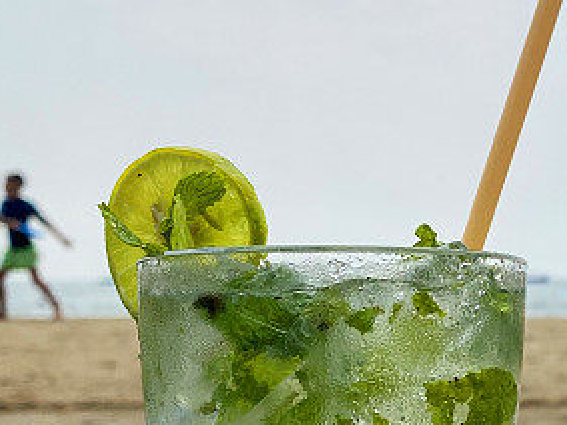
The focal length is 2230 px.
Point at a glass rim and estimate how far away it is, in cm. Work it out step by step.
Location: (339, 249)
Endpoints: (143, 257), (523, 257)
Size in pixels = 523 - 143 = 380 px
Actual size ≈ 7.3 cm
Depth = focal length · actual size / size in pixels = 2230 · 7.3 / 380 = 42.8 cm
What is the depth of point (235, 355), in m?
0.43
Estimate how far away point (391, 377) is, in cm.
43.2
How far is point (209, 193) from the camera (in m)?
0.45
